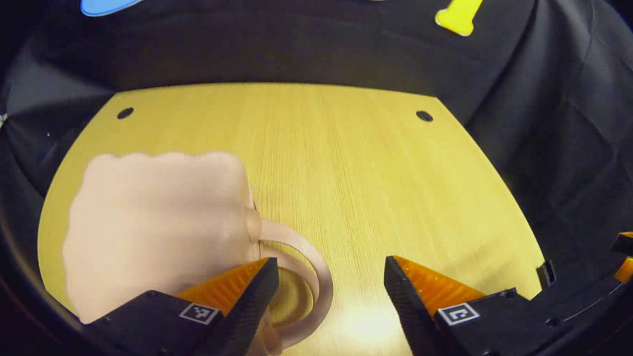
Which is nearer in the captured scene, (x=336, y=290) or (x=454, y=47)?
(x=336, y=290)

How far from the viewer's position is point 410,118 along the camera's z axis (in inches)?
24.44

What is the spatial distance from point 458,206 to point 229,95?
0.675 m

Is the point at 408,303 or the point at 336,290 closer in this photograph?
the point at 408,303

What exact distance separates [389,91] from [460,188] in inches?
17.49

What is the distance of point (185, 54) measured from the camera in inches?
16.06

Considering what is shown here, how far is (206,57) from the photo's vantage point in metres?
0.437

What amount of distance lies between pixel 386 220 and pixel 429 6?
1.930 feet

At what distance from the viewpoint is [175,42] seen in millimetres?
363

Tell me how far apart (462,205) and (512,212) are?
0.567 ft

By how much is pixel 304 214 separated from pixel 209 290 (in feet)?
1.047

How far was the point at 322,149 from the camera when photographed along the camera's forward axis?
0.508 meters

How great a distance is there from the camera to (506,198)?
44.6cm

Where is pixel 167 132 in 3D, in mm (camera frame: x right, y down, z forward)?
(-372, -117, 468)

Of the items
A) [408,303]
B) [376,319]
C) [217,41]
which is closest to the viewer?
[408,303]

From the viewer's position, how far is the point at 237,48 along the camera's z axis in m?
0.432

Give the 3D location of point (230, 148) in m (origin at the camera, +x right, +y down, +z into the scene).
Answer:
(-0.190, -0.071, 0.473)

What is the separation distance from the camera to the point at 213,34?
14.78 inches

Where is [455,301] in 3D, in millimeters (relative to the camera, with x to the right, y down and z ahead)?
(58, 63, 71)

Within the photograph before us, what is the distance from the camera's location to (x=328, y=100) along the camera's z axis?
2.015 feet

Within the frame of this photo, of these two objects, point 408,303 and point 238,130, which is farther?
point 238,130

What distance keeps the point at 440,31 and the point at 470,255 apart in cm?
62.8

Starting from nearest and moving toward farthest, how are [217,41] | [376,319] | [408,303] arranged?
[408,303]
[376,319]
[217,41]
